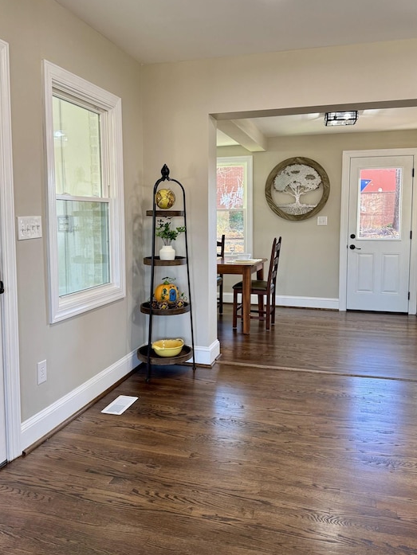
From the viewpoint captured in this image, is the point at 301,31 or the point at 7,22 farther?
the point at 301,31

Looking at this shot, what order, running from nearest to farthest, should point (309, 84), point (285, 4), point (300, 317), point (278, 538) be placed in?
point (278, 538) < point (285, 4) < point (309, 84) < point (300, 317)

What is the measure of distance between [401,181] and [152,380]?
13.9ft

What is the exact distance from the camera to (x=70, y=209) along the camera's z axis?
2.79m

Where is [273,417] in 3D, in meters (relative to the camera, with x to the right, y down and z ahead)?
(0.41, 0.87, 2.80)

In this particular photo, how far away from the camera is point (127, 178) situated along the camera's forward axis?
3376mm

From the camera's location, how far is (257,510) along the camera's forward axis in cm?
193

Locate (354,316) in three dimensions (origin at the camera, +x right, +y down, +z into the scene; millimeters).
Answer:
(1879, 496, 5735)

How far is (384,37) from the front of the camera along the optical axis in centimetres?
298

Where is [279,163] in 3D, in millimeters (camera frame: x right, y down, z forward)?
(1000, -1612, 6128)

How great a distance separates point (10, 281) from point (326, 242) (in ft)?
15.6

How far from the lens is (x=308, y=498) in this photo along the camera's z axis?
202 cm

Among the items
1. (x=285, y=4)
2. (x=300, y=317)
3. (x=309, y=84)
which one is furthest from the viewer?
(x=300, y=317)

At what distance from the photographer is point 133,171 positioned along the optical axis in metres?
3.49

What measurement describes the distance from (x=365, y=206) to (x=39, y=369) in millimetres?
4812

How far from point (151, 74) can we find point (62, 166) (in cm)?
137

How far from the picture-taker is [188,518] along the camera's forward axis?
187 centimetres

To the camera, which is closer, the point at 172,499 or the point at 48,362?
the point at 172,499

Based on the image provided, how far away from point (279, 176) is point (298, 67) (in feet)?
9.63

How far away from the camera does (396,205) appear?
579 cm

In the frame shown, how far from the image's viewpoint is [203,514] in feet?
6.22

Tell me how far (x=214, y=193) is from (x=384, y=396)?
6.70ft

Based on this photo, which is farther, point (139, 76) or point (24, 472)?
point (139, 76)
